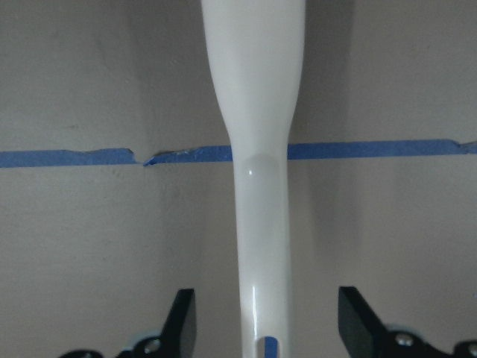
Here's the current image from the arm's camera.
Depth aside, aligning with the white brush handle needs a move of 6 millimeters left and 113 millimeters up.
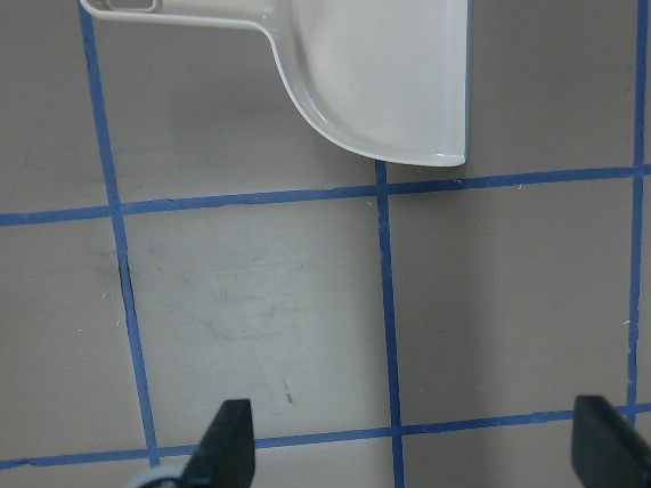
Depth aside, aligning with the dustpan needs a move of 20 millimeters left and 146 millimeters up.
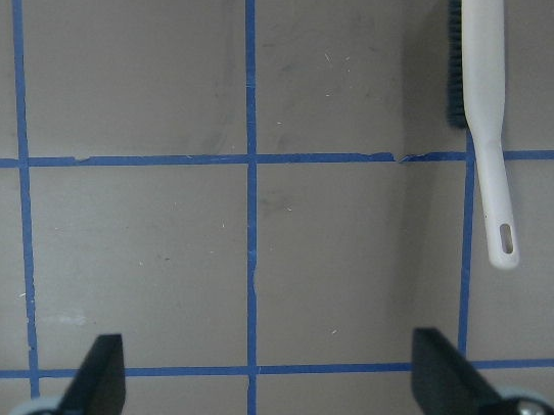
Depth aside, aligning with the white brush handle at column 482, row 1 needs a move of 224 millimeters right and 187 millimeters up.
